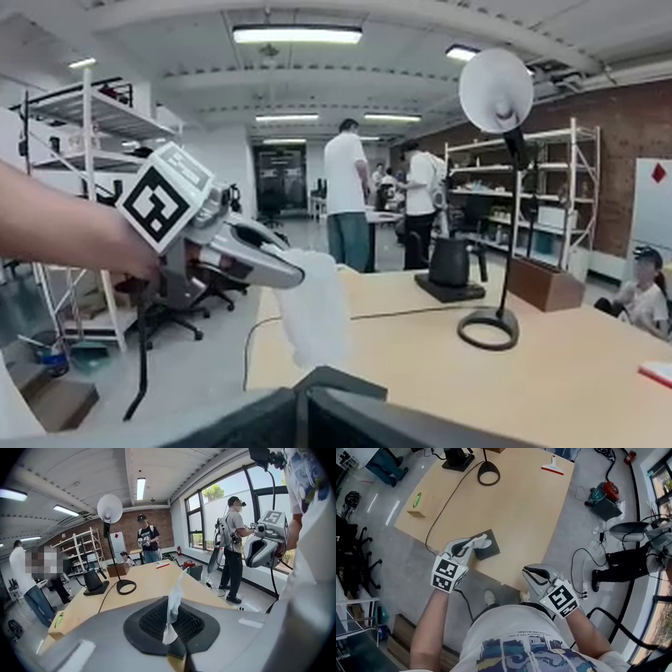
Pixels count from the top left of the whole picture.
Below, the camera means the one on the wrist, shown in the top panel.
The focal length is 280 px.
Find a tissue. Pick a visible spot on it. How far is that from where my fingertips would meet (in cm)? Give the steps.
Where the fingertips would meet: at (287, 381), depth ≈ 10.7 cm
Tissue: at (315, 312), depth ≈ 31.1 cm
Ahead = object depth - fingertip depth = 31.1 - 10.7 = 20.4 cm
Right of the fingertips ≈ 1.9 cm
Down from the fingertips ≈ 1.9 cm
Total distance = sqrt(ahead^2 + right^2 + down^2) = sqrt(20.4^2 + 1.9^2 + 1.9^2) = 20.6 cm
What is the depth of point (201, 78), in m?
3.634
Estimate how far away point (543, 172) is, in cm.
338.7
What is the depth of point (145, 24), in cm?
216.0
